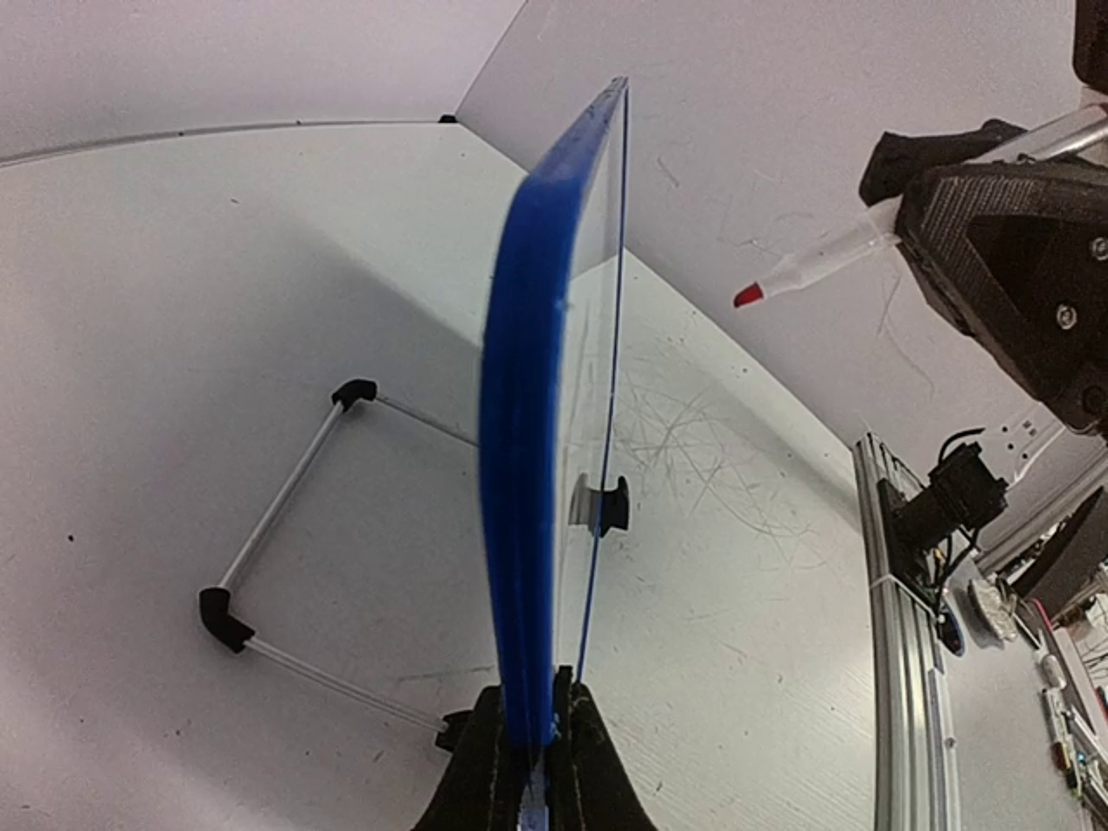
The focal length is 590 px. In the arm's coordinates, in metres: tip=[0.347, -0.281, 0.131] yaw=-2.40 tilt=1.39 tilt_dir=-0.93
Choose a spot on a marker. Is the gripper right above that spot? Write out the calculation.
Marker: at (828, 257)
Going straight down, the gripper lands at: (351, 815)
Error right in the picture ≈ 0.026 m
Error up in the picture ≈ 0.067 m
Picture right, in the arm's axes = (cos(yaw), sin(yaw)) = (cos(-2.40), sin(-2.40)) = (-0.737, -0.675)
Picture up, in the arm's axes = (-sin(yaw), cos(yaw)) = (0.675, -0.737)
Move = error right × picture right + error up × picture up = 0.026 × (-0.737, -0.675) + 0.067 × (0.675, -0.737) = (0.026, -0.067) m
Goal = tip + move = (0.347, -0.281) + (0.026, -0.067) = (0.373, -0.348) m
Distance to move = √(0.026² + (-0.067)²) = 0.072 m
Lined up (within 0.02 m)? 0.072 ≥ 0.02, so no
